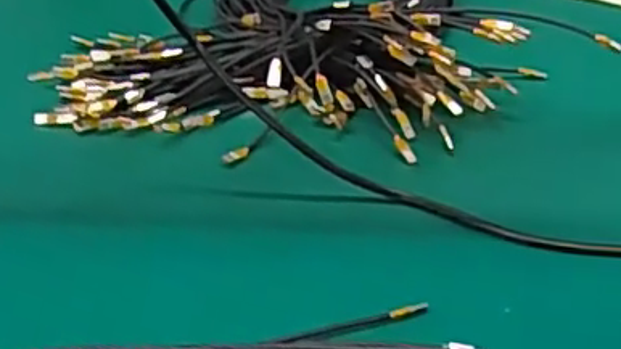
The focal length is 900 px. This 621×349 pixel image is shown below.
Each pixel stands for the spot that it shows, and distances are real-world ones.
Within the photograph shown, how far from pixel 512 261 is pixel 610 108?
0.228 metres

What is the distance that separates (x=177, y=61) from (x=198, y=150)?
0.130 m

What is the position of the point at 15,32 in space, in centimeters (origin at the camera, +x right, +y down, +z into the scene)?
(-51.5, -24.7, 159.2)

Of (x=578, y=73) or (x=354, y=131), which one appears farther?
(x=578, y=73)

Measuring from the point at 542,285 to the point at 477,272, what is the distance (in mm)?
44

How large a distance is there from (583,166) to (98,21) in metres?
1.213

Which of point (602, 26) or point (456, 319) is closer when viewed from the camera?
point (456, 319)

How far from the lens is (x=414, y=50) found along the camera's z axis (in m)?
0.703

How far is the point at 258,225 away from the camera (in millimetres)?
702

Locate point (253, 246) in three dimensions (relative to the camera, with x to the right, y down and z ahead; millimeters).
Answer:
(-45, 57, 712)

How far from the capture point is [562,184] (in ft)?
2.287

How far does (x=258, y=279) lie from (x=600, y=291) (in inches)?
10.94

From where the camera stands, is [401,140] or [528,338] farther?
[401,140]

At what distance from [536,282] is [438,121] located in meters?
0.186

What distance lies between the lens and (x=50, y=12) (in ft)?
5.402

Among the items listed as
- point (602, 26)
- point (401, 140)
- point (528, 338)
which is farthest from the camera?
point (602, 26)

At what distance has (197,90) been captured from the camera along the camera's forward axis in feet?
2.469

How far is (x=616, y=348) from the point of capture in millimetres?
524

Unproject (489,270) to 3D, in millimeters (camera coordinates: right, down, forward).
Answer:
(115, 62, 576)

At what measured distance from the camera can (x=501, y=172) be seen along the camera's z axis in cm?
69.3

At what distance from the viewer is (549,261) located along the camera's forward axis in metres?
0.572

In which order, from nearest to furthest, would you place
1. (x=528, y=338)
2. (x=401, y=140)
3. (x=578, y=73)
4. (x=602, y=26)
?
(x=528, y=338) → (x=401, y=140) → (x=578, y=73) → (x=602, y=26)

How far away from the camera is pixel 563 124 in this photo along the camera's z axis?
0.725 meters
